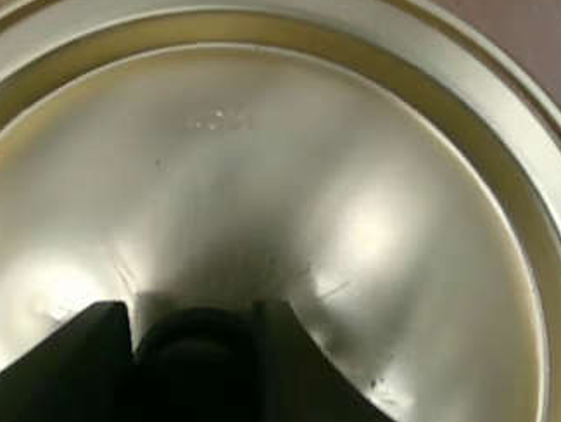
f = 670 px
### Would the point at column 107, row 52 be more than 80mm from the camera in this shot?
yes

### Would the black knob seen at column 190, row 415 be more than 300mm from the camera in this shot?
no

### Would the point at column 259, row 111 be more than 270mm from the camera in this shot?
no

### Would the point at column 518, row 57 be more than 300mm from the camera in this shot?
no

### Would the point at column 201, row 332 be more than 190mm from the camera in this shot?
no

